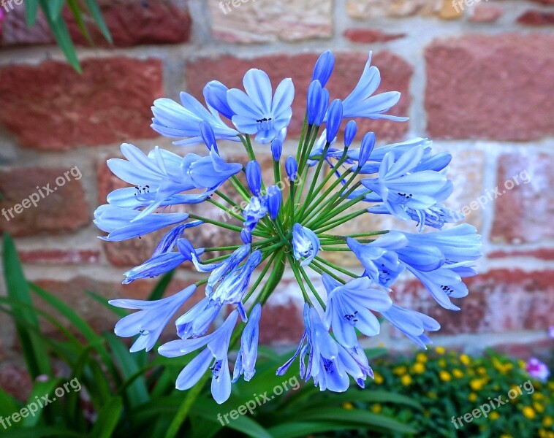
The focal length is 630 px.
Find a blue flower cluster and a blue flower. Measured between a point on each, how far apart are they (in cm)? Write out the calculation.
Blue flower cluster: pixel (287, 227), depth ≈ 29.9 cm
Blue flower: pixel (408, 184), depth ≈ 27.7 cm
Offset across the image ≈ 5.6 cm
Depth offset = 29.9 − 27.7 = 2.2 cm
Distance = √(offset across the image² + depth offset²) = √(5.6² + 2.2²) = 6.0 cm
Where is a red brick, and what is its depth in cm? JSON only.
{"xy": [302, 80], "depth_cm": 50.2}
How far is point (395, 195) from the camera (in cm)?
27.8
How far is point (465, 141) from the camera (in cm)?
52.8
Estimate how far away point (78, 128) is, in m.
0.509
